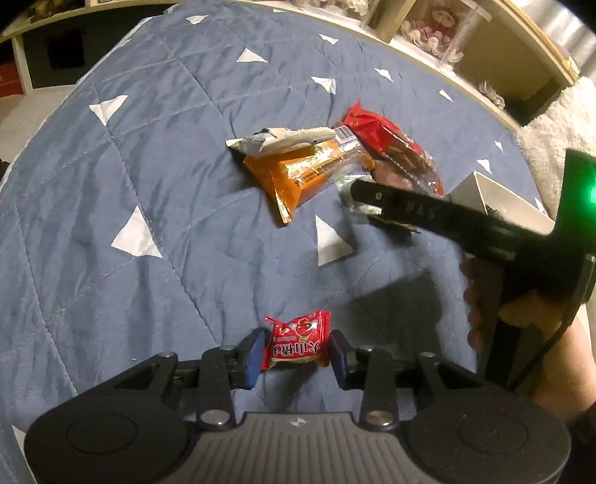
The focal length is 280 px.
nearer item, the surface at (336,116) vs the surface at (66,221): The surface at (66,221)
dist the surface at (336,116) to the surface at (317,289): 0.20 metres
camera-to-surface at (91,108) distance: 0.17 metres
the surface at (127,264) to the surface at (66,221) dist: 0.06 metres
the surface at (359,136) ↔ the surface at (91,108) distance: 0.27 metres
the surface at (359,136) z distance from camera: 0.26 metres
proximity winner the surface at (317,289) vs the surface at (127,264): The surface at (127,264)
